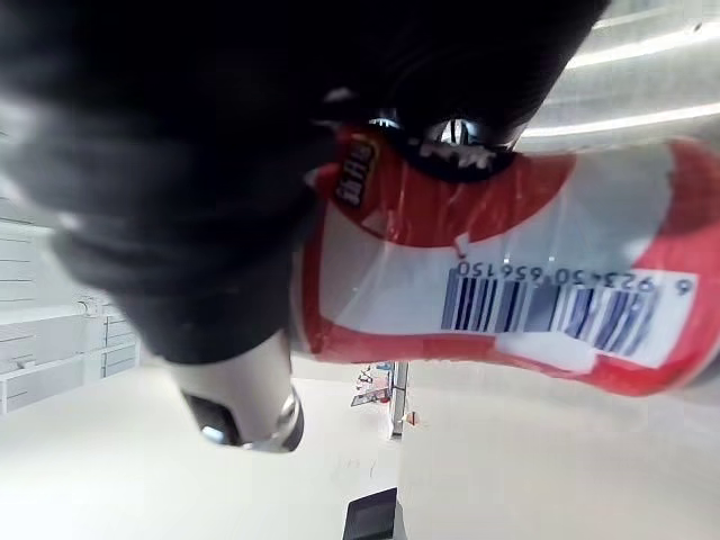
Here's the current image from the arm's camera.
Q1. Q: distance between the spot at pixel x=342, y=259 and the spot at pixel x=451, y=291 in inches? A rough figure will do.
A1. 1 inch

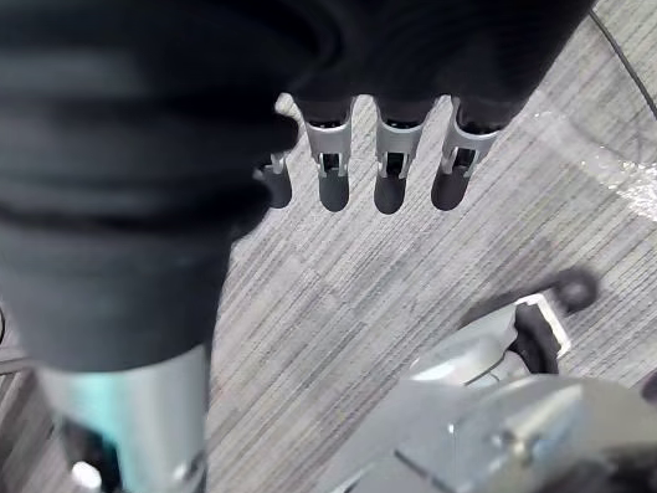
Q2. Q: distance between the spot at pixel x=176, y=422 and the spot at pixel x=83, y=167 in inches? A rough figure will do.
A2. 2 inches

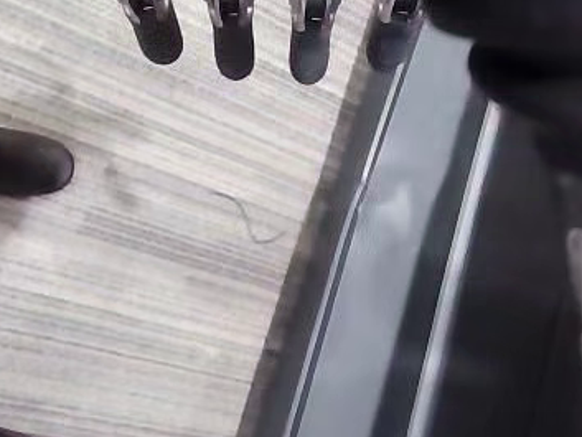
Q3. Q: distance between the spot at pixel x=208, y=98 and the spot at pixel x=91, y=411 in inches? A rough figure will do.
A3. 15 inches

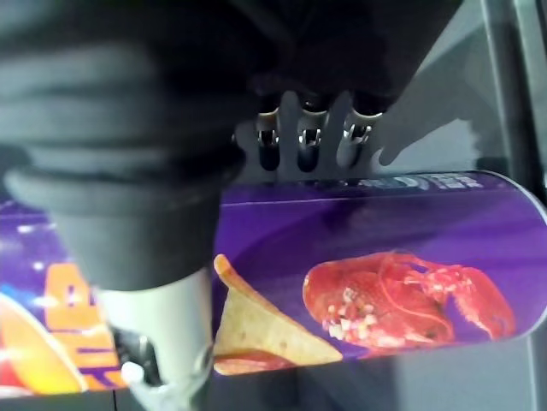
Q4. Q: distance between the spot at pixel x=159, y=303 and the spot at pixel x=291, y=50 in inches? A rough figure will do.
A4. 3 inches

